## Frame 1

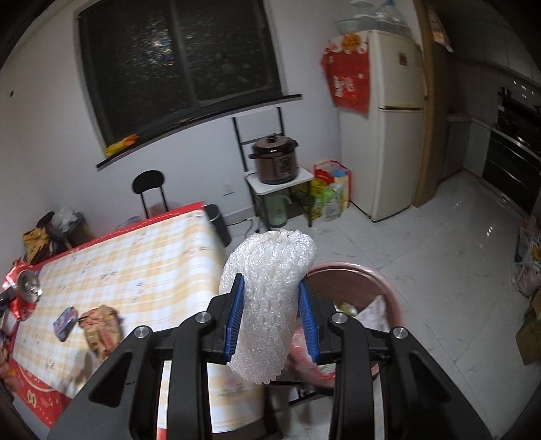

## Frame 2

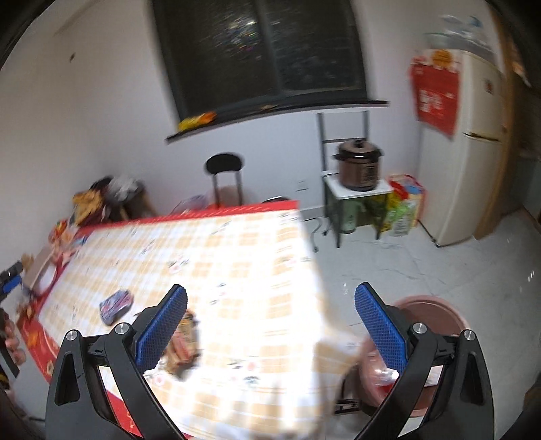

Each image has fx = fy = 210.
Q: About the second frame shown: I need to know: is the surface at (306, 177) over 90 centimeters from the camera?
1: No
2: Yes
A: 2
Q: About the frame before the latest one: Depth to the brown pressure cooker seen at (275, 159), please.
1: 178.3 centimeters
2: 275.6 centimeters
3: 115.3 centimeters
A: 3
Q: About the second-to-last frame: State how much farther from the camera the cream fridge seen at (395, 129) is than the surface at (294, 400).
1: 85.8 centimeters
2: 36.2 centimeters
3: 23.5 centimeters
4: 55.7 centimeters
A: 2
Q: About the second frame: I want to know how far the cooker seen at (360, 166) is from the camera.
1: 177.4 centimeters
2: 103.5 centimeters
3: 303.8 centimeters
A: 2
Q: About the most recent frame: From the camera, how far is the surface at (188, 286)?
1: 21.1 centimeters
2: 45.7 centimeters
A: 2
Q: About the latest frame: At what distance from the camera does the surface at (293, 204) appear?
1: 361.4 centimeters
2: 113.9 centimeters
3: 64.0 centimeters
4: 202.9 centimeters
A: 3
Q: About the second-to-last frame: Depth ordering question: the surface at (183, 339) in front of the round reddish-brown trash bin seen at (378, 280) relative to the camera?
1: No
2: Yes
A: 2
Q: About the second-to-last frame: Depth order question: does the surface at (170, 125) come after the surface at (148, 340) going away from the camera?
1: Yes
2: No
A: 1
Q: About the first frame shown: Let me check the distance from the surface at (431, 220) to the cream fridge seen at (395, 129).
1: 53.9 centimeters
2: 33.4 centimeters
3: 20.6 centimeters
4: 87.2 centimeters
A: 4
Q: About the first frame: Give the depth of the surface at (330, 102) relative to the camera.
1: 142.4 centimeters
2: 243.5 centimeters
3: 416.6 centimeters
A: 1
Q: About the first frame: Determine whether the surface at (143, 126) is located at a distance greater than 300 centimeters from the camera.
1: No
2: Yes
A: 1
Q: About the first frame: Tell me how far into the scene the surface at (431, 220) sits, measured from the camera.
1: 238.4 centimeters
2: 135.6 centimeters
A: 2
